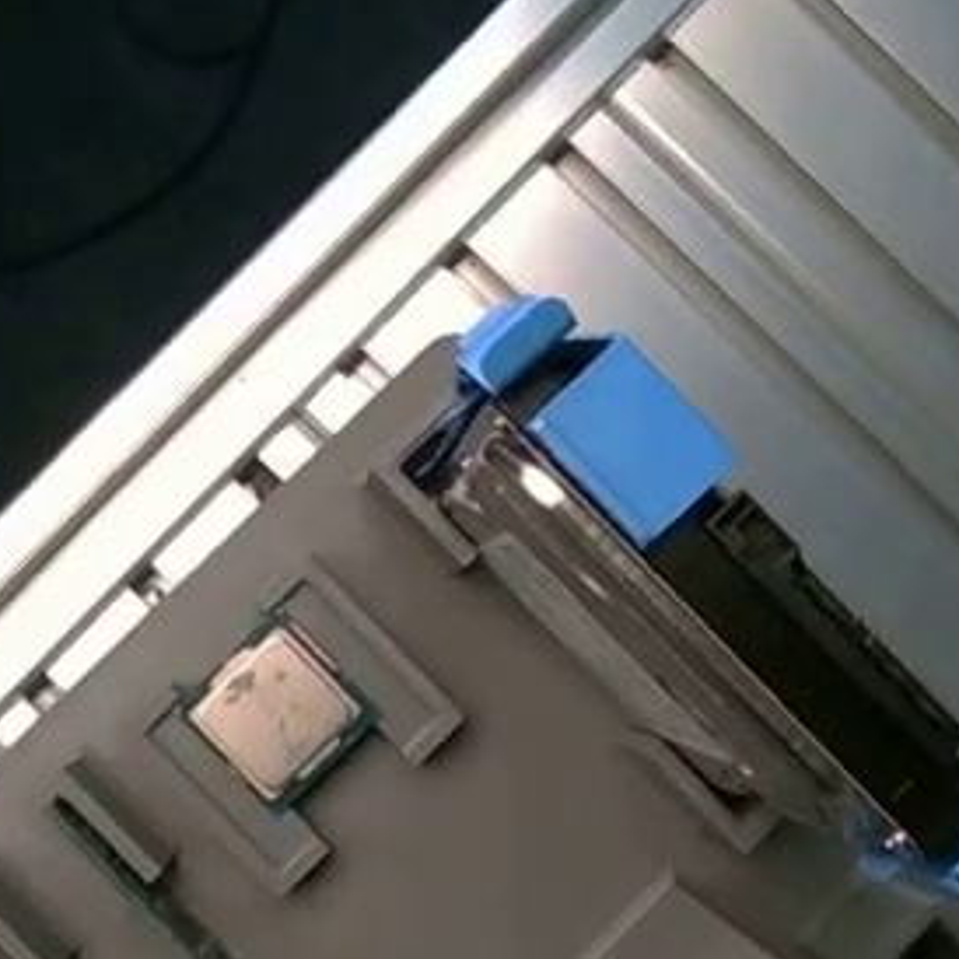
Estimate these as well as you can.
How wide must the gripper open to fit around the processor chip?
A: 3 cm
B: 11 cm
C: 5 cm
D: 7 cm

A: 3 cm

